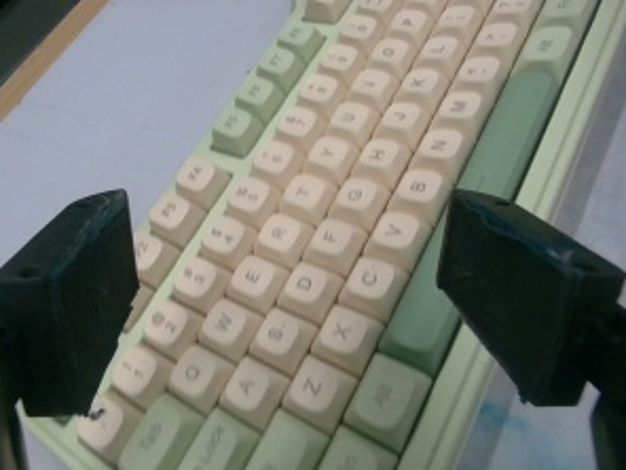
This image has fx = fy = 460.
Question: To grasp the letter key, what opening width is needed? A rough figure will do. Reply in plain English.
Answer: A grasp on the letter key requires a jaw opening of about 17 millimetres.

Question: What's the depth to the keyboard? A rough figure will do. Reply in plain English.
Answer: The camera is separated from the keyboard by 170 millimetres.

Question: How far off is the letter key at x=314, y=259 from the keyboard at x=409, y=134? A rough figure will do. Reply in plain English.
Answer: The keyboard and the letter key are 60 millimetres apart.

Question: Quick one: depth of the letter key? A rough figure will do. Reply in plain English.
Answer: In camera coordinates, the letter key has a depth of 157 millimetres.

